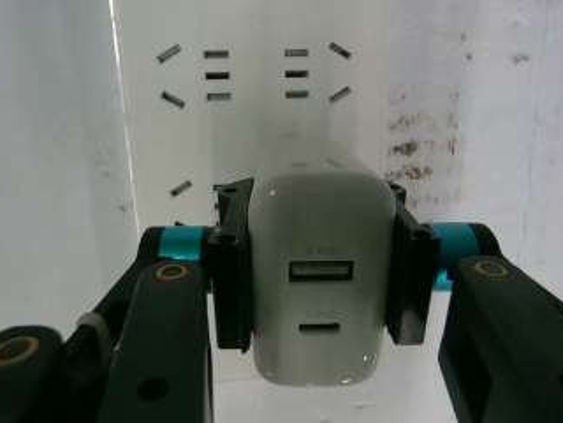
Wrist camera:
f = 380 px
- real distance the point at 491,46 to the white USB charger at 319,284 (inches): 5
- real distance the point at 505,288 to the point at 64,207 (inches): 6
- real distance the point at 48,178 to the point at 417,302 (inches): 5
